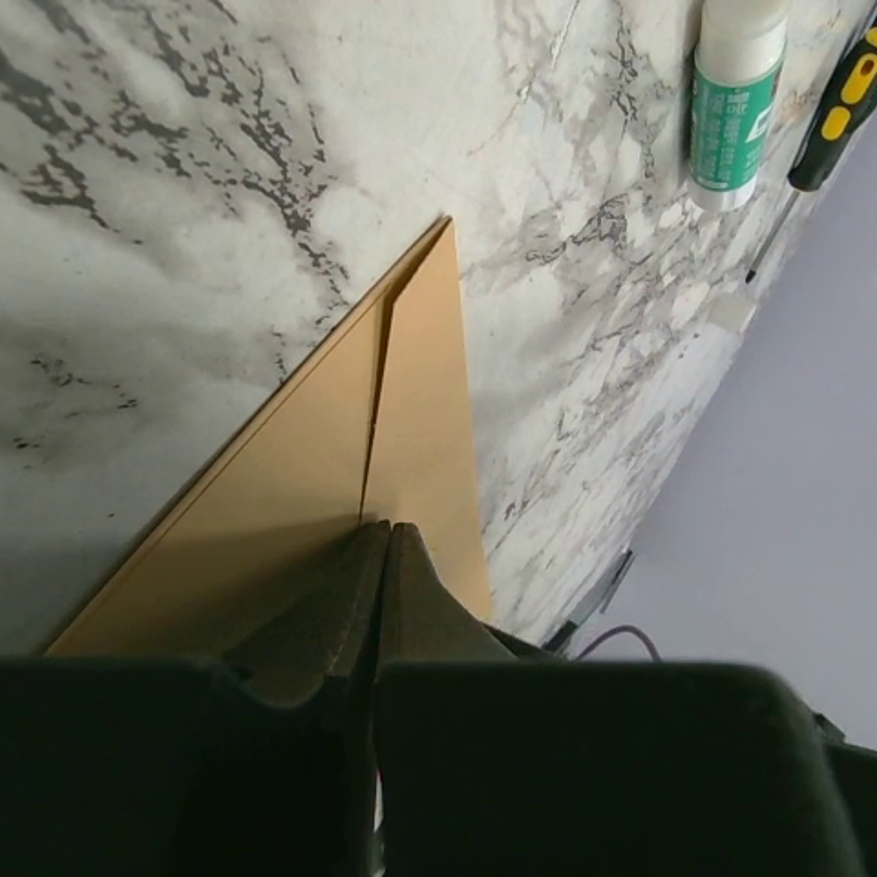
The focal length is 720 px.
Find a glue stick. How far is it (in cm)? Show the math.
Location: (744, 31)
Edge pixels: (694, 101), (772, 106)
Span in the image = sqrt((772 - 694)^2 + (106 - 101)^2) = 78 px
Real span ≈ 1.8 cm
Depth = focal length * real span / span in the image = 720 * 1.8 / 78 = 16.6 cm
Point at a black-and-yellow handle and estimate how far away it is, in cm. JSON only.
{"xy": [861, 81], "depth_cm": 34.7}
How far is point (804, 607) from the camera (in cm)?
78.2
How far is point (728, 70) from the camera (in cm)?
16.1
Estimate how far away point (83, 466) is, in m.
0.076
